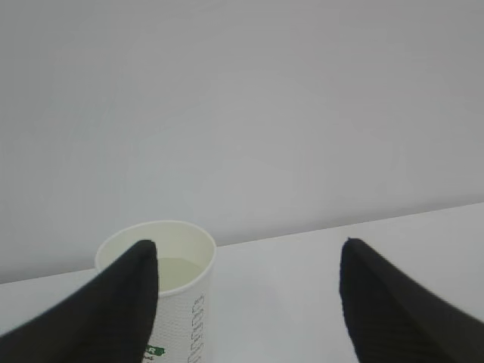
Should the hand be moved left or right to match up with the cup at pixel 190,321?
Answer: left
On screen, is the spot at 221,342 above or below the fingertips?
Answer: below
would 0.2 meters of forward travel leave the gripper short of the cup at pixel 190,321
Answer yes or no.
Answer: no
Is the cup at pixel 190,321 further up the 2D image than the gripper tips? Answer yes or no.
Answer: no
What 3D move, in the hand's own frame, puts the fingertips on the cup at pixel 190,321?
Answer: 0.038 meters left, 0.117 meters down, 0.101 meters forward
